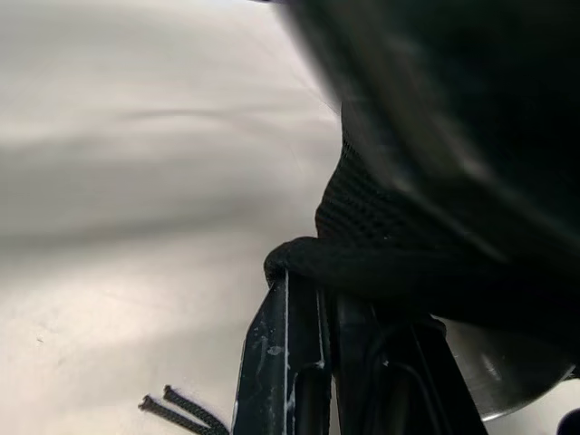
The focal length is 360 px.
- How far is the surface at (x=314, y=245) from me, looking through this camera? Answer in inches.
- 3in.
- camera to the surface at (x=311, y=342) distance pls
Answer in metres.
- 0.06m.
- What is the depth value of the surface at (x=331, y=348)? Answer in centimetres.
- 7cm.
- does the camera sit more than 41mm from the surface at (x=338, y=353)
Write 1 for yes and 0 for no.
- 1
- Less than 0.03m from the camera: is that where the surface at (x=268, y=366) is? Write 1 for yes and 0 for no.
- 0
